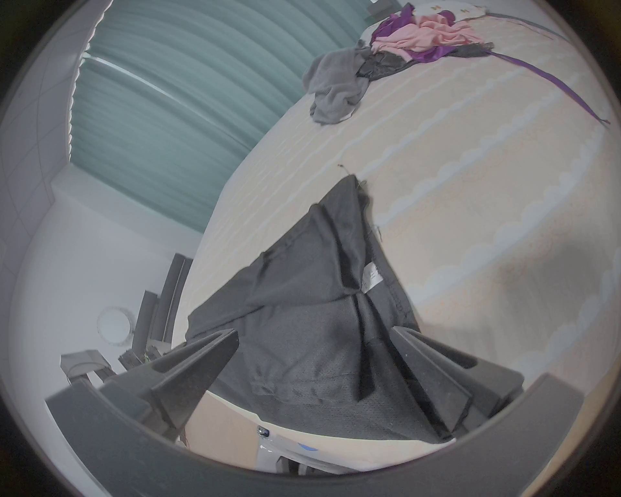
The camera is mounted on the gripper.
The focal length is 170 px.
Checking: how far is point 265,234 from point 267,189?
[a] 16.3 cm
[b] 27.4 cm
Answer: a
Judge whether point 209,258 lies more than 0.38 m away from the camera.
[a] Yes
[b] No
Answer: a
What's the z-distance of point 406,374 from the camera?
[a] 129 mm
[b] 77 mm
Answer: b
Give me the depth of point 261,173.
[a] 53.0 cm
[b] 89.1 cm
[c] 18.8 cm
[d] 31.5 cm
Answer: a
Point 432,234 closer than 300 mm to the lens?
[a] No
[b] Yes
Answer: b
